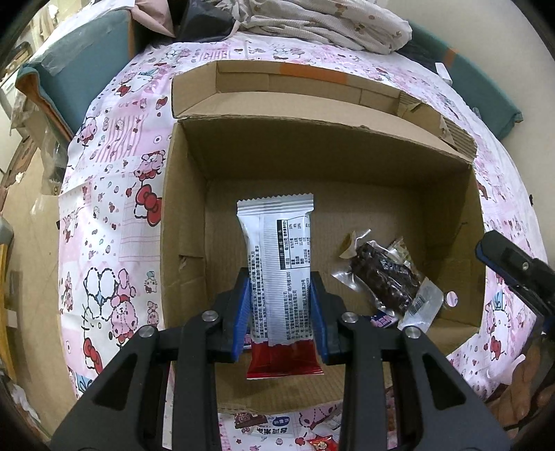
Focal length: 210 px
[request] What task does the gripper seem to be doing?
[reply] Handling a wrapper at the box
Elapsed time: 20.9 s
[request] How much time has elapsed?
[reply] 20.9 seconds
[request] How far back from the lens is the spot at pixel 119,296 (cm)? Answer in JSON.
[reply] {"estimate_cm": 18.0}
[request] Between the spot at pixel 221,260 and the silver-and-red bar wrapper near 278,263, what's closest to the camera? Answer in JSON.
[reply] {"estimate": "silver-and-red bar wrapper near 278,263"}
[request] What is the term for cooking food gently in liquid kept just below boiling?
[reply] Simmering
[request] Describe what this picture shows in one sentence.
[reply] Dark gripper fingers reach toward a silver-and-red wrapper over a brown cardboard box holding a few other items, set on a cartoon-print sheet.
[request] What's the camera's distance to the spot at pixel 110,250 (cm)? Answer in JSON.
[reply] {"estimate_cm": 19.8}
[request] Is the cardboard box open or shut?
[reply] The cardboard box is open.
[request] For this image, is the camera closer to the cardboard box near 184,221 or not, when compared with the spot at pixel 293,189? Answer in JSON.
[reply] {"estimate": true}
